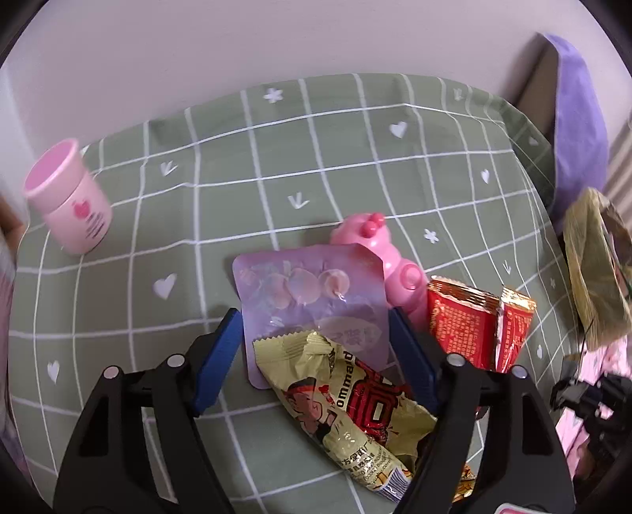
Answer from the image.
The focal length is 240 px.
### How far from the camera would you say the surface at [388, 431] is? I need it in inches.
approx. 3.5 inches

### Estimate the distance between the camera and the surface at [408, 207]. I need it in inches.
approx. 7.3 inches

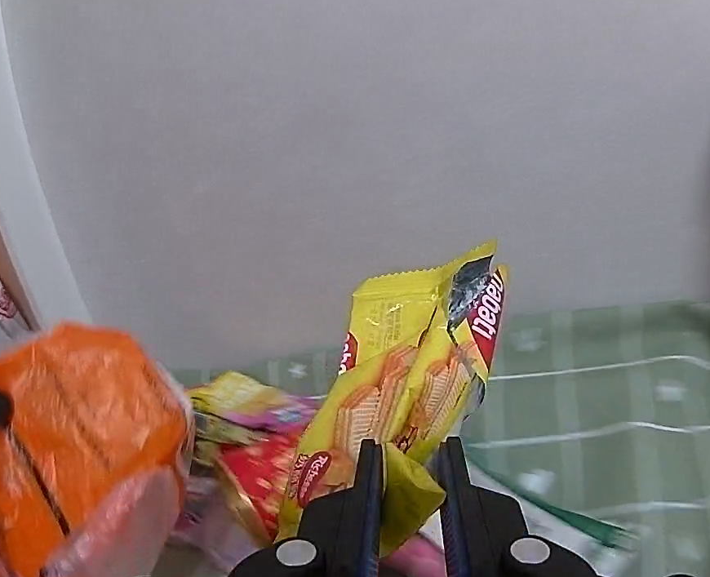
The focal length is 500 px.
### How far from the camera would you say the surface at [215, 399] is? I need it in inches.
approx. 15.4 inches

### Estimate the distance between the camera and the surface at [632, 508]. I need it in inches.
approx. 8.8 inches

